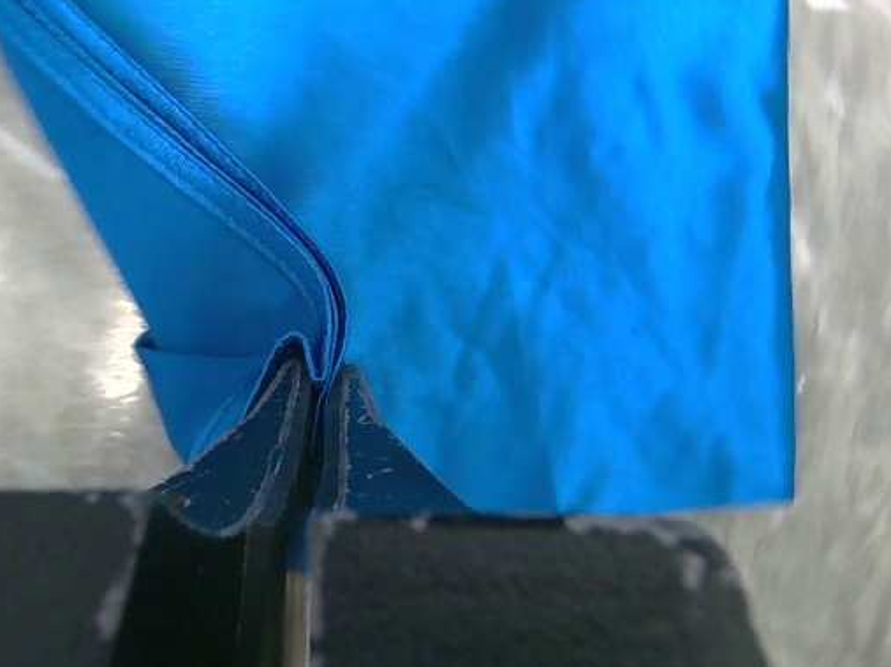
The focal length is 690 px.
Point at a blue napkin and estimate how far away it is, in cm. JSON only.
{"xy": [368, 127], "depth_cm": 19.4}
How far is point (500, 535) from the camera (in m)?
0.033
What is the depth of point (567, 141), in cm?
20.2
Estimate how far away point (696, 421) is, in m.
0.214
